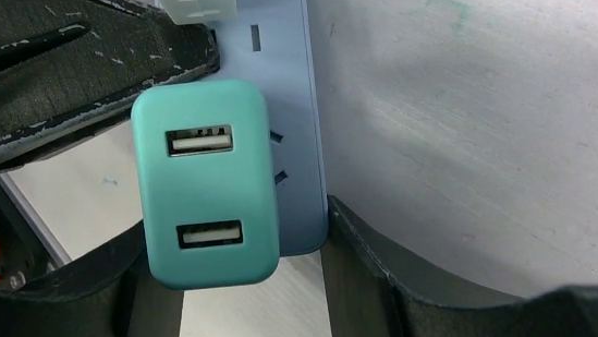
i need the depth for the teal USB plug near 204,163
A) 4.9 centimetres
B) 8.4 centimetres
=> B
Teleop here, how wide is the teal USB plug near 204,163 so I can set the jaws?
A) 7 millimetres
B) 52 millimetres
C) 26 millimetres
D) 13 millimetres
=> C
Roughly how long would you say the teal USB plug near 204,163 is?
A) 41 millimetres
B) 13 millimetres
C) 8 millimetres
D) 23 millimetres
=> A
